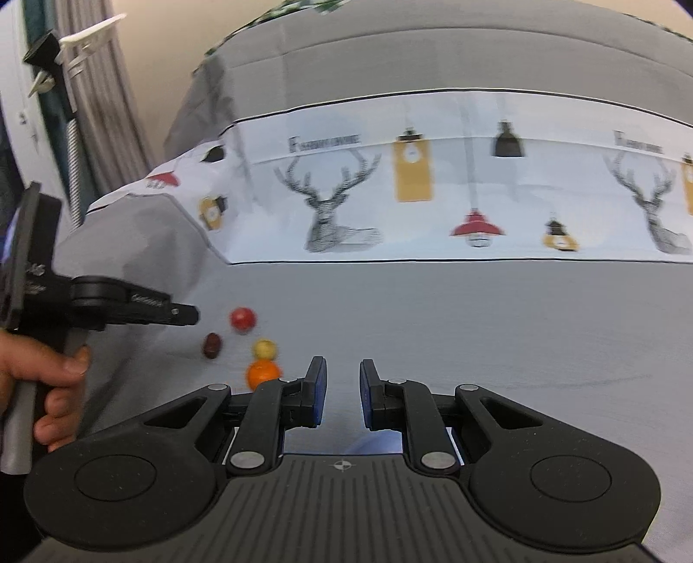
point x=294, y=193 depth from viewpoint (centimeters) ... 58.3
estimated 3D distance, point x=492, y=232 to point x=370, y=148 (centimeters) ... 24.8
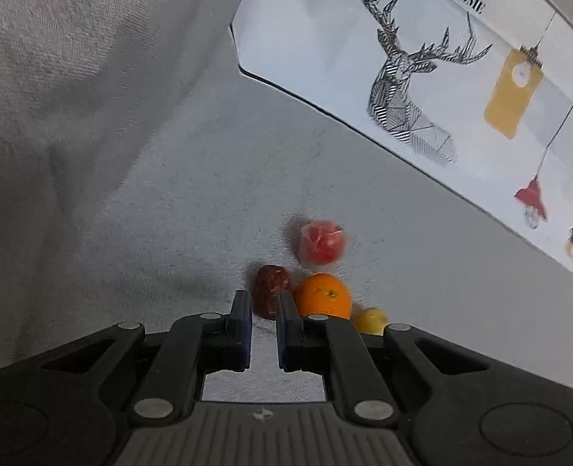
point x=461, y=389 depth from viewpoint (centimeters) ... 6.6
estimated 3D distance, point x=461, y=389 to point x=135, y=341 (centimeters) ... 7.7
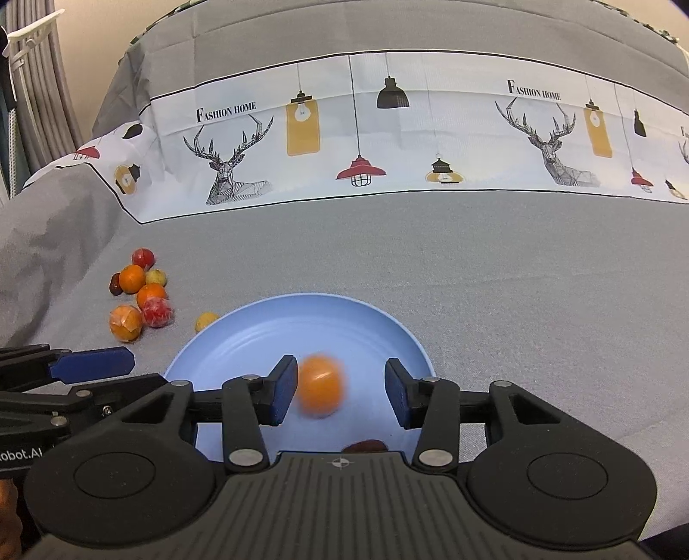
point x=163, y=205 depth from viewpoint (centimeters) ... 54.3
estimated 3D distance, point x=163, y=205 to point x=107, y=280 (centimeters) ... 21.8
